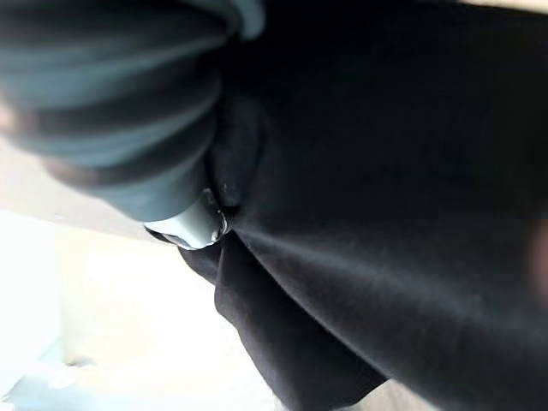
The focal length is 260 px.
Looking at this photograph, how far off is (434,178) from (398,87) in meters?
0.025

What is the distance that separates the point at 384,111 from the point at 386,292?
0.047 m

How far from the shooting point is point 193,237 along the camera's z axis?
0.313 ft

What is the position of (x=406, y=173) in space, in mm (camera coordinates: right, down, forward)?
(35, -11, 66)

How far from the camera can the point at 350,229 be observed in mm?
71

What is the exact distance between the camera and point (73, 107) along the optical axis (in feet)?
0.168

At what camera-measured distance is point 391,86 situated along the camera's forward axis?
0.220 feet

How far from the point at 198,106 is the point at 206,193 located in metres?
0.032

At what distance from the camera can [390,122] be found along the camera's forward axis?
6.7 cm

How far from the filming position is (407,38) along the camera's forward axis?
0.066 meters

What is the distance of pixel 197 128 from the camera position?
0.067 m

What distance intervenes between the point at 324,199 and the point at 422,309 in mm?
37

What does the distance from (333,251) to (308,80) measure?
50mm

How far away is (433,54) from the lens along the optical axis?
0.208 feet

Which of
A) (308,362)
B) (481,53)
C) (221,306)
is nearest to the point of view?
(481,53)

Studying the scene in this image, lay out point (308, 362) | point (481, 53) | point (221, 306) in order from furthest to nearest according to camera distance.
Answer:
point (221, 306), point (308, 362), point (481, 53)

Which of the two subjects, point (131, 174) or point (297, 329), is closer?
point (131, 174)

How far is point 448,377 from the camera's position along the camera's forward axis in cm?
5.9

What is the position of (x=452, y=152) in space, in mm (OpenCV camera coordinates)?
(44, -15, 61)

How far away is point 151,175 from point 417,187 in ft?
0.221

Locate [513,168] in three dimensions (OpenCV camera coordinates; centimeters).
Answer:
(5.1, -1.0, 5.3)

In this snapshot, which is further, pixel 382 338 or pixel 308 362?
pixel 308 362

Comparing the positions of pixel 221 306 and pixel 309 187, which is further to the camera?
pixel 221 306
